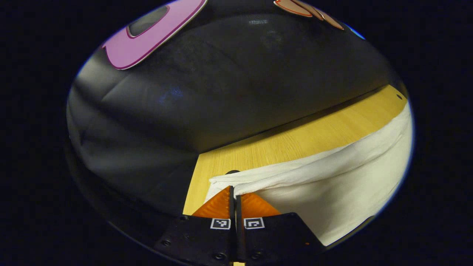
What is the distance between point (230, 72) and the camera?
0.467 feet

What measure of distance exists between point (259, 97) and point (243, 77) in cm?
4.4

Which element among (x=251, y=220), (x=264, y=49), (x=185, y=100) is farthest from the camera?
(x=185, y=100)

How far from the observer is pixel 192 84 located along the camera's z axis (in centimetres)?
15.3

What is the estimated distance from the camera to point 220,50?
0.118 meters

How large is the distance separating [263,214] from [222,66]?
0.193 m

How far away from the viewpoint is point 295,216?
0.054 meters

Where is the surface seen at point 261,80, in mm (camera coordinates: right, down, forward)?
(36, -89, 150)

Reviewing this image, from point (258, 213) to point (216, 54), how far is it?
203mm

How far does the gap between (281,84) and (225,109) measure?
9.9 cm

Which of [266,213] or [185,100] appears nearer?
[266,213]

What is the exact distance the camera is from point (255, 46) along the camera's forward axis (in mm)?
114

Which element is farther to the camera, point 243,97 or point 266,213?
point 243,97

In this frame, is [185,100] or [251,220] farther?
[185,100]

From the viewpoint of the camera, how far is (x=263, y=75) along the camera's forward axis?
14.5cm

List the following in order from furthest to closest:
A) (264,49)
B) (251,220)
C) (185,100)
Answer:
(185,100)
(264,49)
(251,220)

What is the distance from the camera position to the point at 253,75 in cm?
14.6

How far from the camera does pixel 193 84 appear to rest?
0.500 ft

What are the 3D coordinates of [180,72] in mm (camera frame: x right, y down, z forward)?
(-81, -103, 136)

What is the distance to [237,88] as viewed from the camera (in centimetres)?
16.0

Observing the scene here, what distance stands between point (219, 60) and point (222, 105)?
0.256 ft

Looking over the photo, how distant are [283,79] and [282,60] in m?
0.034

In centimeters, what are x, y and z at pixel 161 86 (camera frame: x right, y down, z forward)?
(-11.8, -8.6, 14.6)
